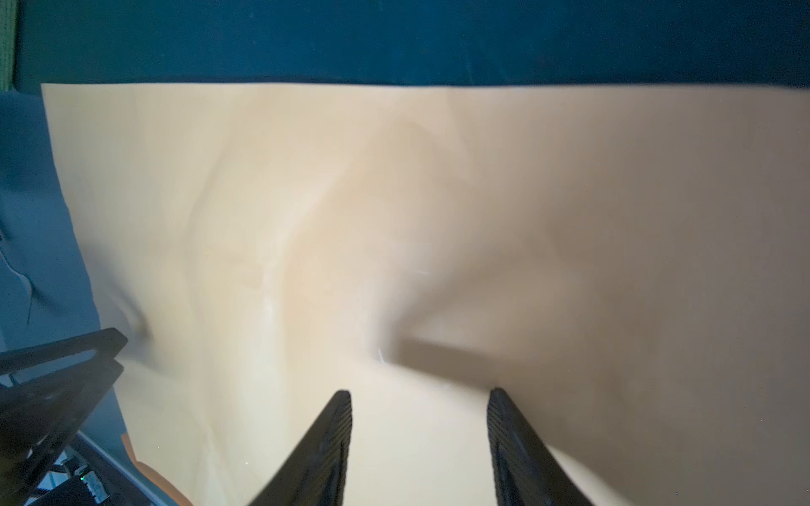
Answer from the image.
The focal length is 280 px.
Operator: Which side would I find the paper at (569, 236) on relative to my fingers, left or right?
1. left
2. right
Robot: 2
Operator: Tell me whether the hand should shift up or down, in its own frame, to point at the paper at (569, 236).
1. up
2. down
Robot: 1
